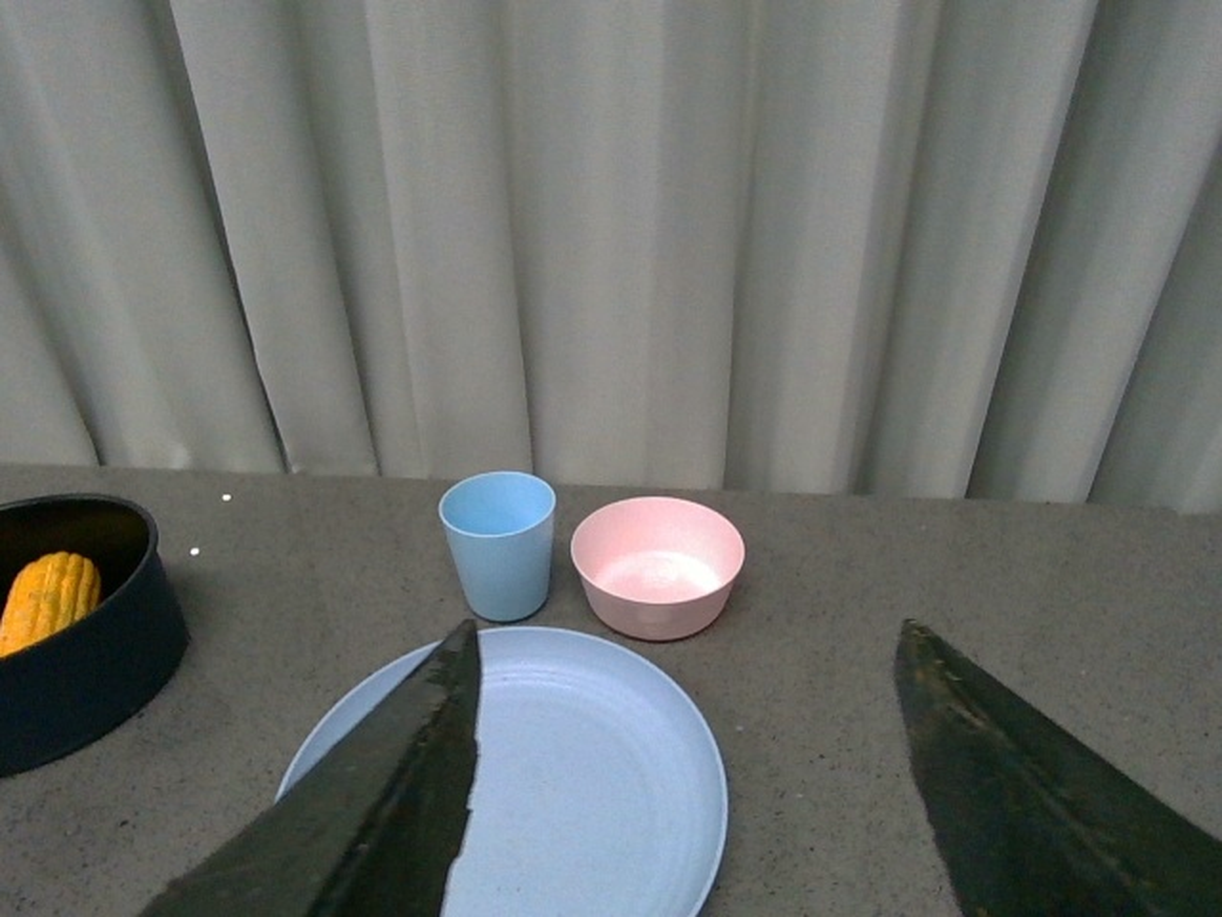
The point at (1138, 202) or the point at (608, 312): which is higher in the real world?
point at (1138, 202)

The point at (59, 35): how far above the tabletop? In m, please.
0.358

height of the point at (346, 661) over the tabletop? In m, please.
0.000

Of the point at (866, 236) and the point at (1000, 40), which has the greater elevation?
point at (1000, 40)

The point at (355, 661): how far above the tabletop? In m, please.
0.000

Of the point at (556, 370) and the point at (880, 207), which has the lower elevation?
point at (556, 370)

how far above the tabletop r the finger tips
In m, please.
0.293

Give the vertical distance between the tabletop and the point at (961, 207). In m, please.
0.241

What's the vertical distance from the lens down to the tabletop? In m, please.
0.363

